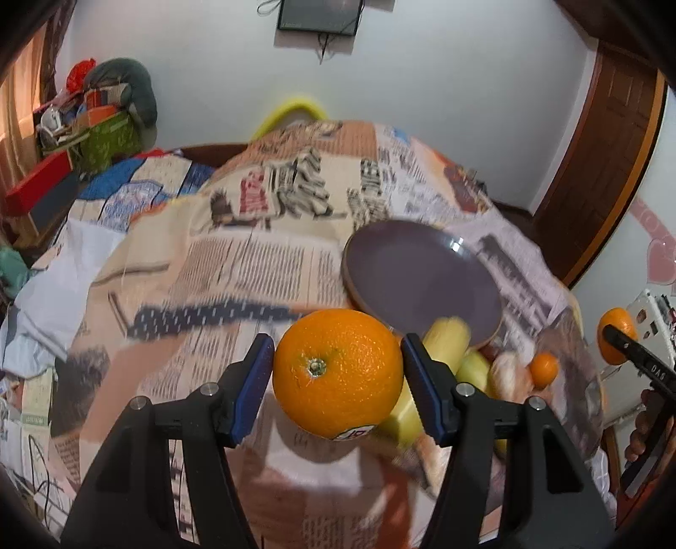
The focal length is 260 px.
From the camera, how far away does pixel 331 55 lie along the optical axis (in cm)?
102.0

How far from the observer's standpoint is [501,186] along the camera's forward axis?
1763 mm

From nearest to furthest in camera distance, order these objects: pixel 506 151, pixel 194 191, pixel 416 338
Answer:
pixel 416 338 → pixel 194 191 → pixel 506 151

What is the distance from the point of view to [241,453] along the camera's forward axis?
5.19 inches

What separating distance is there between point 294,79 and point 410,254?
133.4 centimetres

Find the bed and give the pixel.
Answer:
(253, 270)

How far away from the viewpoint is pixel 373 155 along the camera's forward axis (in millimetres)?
557

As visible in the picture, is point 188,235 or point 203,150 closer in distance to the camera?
point 188,235

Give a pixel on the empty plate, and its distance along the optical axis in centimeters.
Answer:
(422, 279), 28.8 centimeters

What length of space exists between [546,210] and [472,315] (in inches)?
90.80

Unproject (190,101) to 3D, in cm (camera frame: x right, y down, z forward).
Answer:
(-84.5, -97.1, 105.8)

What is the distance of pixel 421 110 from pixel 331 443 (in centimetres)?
167.8

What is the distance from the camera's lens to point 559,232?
62.19 inches

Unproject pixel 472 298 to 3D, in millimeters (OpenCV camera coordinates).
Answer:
(157, 31, 275)

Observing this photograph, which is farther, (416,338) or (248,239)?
(248,239)

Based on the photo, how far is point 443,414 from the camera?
6.6cm

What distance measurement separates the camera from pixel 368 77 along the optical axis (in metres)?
1.138

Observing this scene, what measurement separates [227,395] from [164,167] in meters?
0.929

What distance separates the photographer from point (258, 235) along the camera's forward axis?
0.908ft
